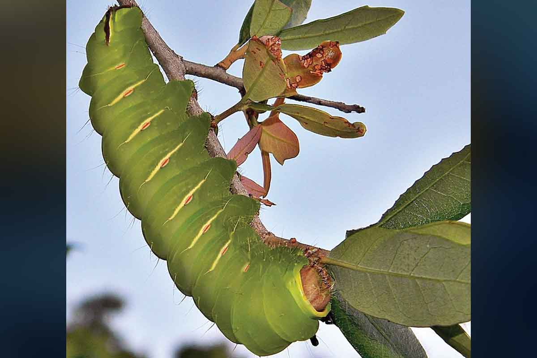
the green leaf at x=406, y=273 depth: 158 millimeters.
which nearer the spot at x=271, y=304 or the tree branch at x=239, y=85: The spot at x=271, y=304.
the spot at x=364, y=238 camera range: 161 millimeters.
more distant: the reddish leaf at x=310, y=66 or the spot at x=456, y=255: The reddish leaf at x=310, y=66.
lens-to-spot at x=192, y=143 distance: 184 millimeters.
